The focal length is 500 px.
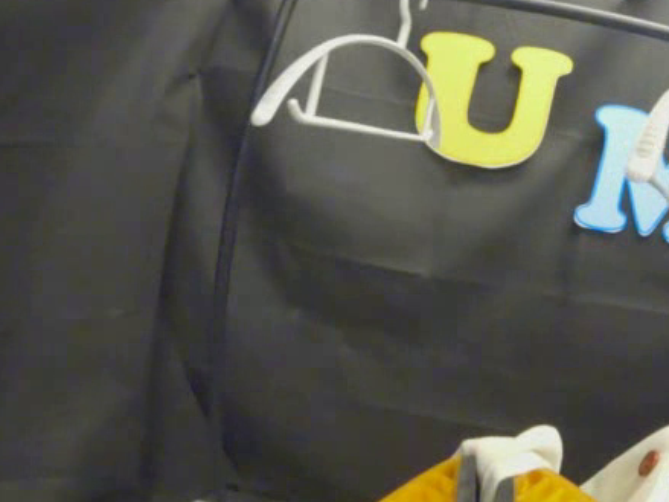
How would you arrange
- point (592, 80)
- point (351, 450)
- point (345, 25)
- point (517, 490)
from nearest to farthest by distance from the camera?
point (517, 490)
point (592, 80)
point (345, 25)
point (351, 450)

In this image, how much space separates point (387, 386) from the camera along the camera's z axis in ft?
3.813

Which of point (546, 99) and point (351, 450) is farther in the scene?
point (351, 450)

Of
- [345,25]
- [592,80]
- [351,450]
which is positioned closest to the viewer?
[592,80]

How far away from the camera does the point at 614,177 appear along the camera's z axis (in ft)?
3.056

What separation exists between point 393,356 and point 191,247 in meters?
0.591

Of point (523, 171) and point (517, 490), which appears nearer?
point (517, 490)

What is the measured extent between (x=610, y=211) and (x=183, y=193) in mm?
1037

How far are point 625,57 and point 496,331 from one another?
0.809m

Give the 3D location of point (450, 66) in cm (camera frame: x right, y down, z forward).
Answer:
(24.7, -48.0, 101.9)

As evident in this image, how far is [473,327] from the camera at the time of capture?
3.537 ft

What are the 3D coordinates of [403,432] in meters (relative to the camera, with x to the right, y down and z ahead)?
(0.150, 0.535, 1.182)

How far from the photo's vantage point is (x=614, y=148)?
919 millimetres

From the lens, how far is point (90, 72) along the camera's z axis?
88.6 cm

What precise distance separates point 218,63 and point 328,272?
0.654 meters

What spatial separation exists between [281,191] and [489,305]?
1.873ft

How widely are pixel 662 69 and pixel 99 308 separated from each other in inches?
58.00

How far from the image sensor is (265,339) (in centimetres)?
122.8

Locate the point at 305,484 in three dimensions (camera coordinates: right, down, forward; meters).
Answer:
(-0.138, 0.795, 1.337)

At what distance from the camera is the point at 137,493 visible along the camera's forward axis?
3.884ft

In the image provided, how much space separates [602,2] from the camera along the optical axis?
2.963 ft

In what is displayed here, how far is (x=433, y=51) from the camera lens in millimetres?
1023
